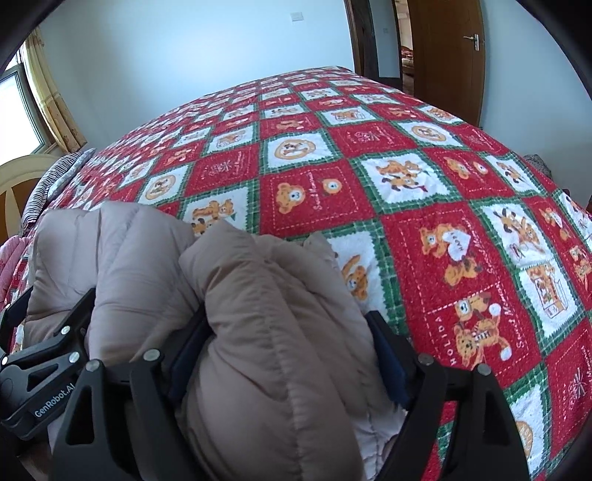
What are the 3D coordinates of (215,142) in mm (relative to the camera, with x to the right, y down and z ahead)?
(-124, -185, 334)

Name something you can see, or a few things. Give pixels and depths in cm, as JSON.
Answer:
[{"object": "jacket", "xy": [266, 296], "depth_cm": 8.3}, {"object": "bedspread", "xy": [407, 184], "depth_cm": 18.3}]

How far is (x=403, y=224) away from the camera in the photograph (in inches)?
6.16

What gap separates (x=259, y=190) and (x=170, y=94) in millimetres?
2038

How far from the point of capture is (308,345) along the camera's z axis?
7.6cm

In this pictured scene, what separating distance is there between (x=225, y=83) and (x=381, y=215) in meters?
2.02

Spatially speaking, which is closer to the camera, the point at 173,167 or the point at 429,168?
the point at 429,168

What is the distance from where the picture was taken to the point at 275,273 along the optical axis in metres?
0.10

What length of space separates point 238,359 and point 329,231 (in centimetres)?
12.0

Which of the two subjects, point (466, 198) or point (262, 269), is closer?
point (262, 269)

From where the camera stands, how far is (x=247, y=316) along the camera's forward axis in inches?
3.10

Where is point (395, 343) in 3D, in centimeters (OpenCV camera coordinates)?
(4.2, 3.6, 7.7)

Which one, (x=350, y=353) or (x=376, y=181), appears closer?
(x=350, y=353)

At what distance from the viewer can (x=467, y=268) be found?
12.1 cm

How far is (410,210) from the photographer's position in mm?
163

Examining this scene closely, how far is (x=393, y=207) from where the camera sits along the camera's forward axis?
16.8cm

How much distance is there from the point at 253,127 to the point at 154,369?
1.245ft

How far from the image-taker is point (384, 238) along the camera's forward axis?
153 mm
